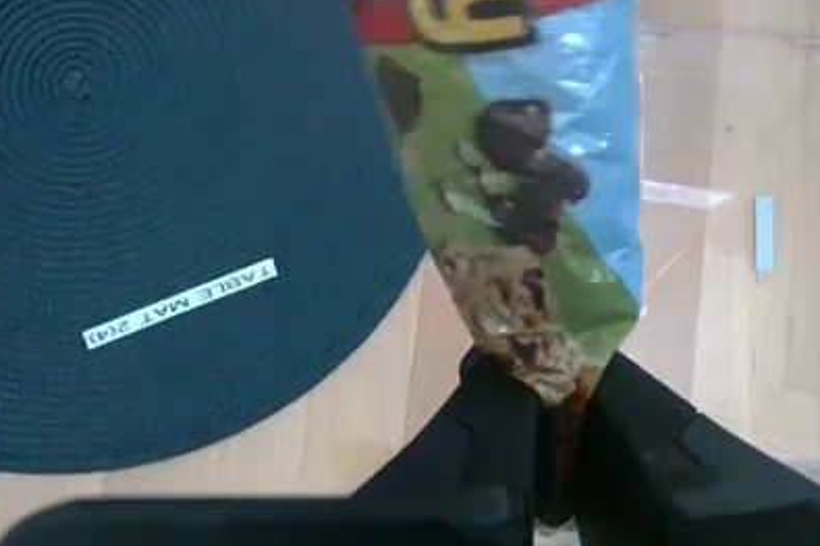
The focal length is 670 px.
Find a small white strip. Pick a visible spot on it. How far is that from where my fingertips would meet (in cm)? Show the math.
Where the fingertips would meet: pixel (536, 370), depth: about 10.9 cm
Small white strip: pixel (235, 281), depth: about 33.0 cm
Forward = object depth - fingertip depth = 33.0 - 10.9 = 22.1 cm
Right of the fingertips: about -12.7 cm
Down from the fingertips: about -0.6 cm
Total distance = sqrt(forward^2 + right^2 + down^2) = sqrt(22.1^2 + (-12.7)^2 + (-0.6)^2) = 25.5 cm
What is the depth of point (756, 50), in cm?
36.1
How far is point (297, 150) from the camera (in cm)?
33.8
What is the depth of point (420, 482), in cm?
6.0
